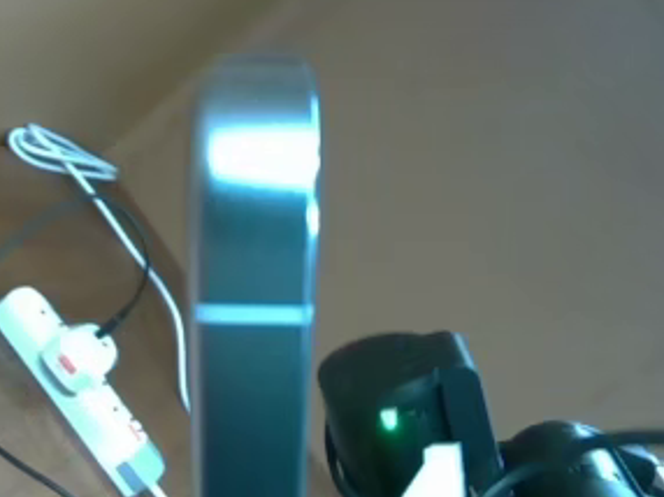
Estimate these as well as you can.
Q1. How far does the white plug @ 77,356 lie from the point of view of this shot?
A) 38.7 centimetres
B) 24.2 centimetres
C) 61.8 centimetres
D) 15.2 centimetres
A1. C

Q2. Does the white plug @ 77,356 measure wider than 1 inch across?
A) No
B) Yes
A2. B

